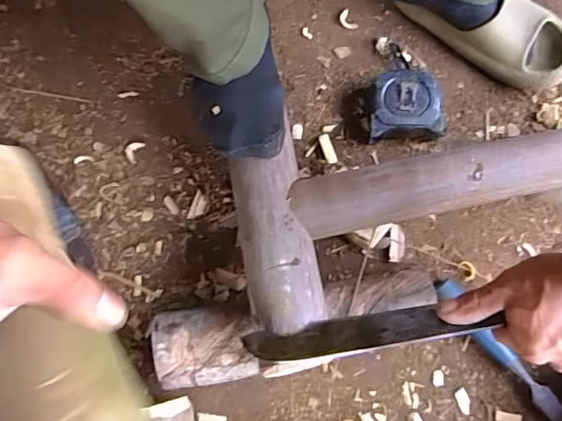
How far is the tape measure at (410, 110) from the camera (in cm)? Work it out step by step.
Endpoints: (365, 106), (443, 106)
Actual span ≈ 9.0 cm
Span in pixels = 443 - 365 = 78 px
Focal length ≈ 480 px
Depth = focal length · actual span / span in pixels = 480 · 9.0 / 78 = 55.4 cm
